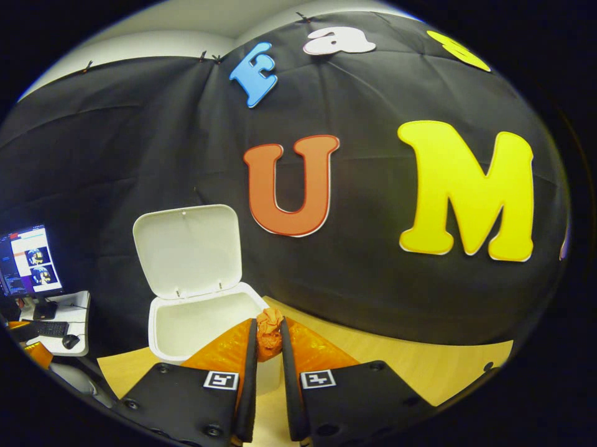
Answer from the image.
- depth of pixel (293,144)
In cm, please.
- The depth is 50.8 cm.
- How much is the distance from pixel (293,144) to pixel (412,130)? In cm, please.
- 31.7 cm
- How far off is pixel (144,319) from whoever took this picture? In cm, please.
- 71.4 cm.
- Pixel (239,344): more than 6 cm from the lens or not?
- yes
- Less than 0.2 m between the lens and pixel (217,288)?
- no
